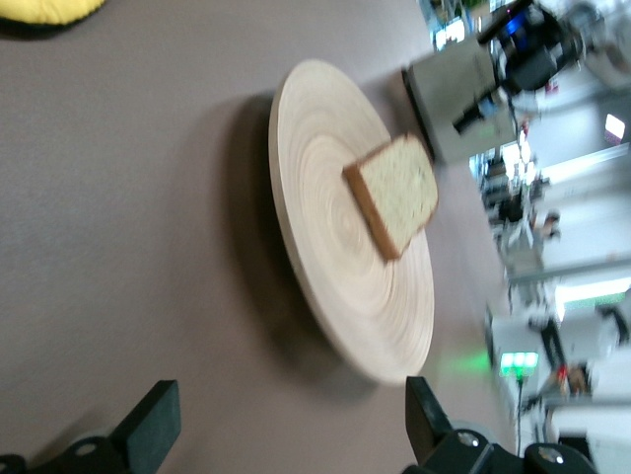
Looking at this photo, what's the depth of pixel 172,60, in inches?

around 10 inches

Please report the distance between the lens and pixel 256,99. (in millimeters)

around 320 millimeters

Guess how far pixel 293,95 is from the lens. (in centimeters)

around 30 centimeters

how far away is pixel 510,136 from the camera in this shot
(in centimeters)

around 78 centimeters

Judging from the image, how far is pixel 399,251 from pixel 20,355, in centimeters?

around 34 centimeters

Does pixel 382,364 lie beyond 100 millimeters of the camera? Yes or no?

yes

